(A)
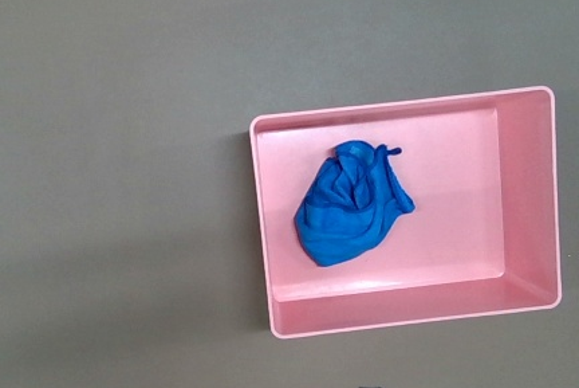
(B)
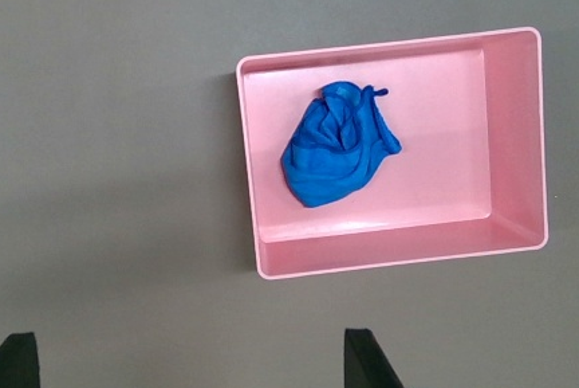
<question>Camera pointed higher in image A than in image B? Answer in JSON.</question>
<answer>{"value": "yes"}</answer>
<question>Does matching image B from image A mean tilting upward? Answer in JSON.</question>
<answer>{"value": "no"}</answer>
